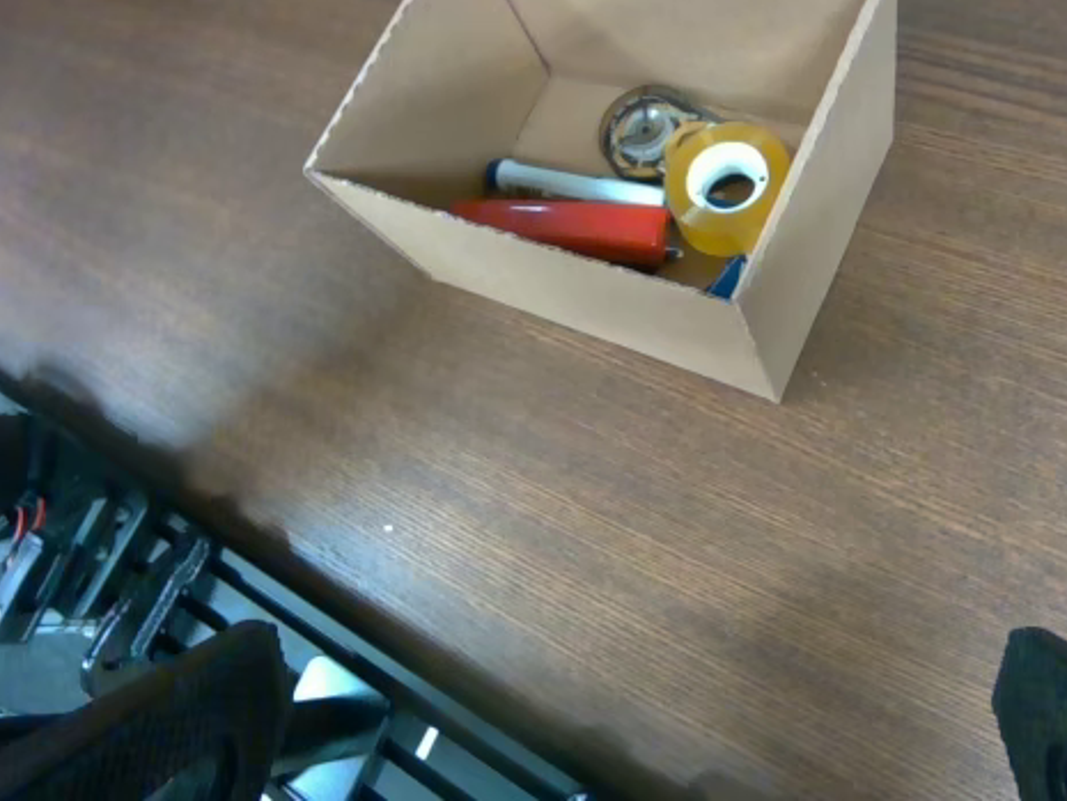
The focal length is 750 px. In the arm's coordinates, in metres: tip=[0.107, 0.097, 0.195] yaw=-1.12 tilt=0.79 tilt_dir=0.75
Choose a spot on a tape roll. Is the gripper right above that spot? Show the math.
Tape roll: at (726, 157)
Going straight down, the gripper lands at: (797, 641)
Error right in the picture ≈ -0.018 m
Error up in the picture ≈ 0.197 m
Picture right, in the arm's axes = (cos(yaw), sin(yaw)) = (cos(-1.12), sin(-1.12)) = (0.436, -0.900)
Picture up, in the arm's axes = (-sin(yaw), cos(yaw)) = (0.900, 0.436)
Move = error right · picture right + error up · picture up = -0.018 · (0.436, -0.900) + 0.197 · (0.900, 0.436) = (0.169, 0.102) m
New position = tip + move = (0.107, 0.097) + (0.169, 0.102) = (0.276, 0.199) m
Length of the move = √(0.169² + 0.102²) = 0.197 m
Lined up (within 0.02 m)? 0.197 ≥ 0.02, so no
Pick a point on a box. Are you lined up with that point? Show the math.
Box: at (510, 51)
Going straight down, the gripper lands at: (797, 641)
Error right in the picture ≈ -0.123 m
Error up in the picture ≈ 0.275 m
Picture right, in the arm's axes = (cos(yaw), sin(yaw)) = (cos(-1.12), sin(-1.12)) = (0.436, -0.900)
Picture up, in the arm's axes = (-sin(yaw), cos(yaw)) = (0.900, 0.436)
Move = error right · picture right + error up · picture up = -0.123 · (0.436, -0.900) + 0.275 · (0.900, 0.436) = (0.194, 0.231) m
New position = tip + move = (0.107, 0.097) + (0.194, 0.231) = (0.301, 0.328) m
Length of the move = √(0.194² + 0.231²) = 0.302 m
Lined up (within 0.02 m)? 0.302 ≥ 0.02, so no
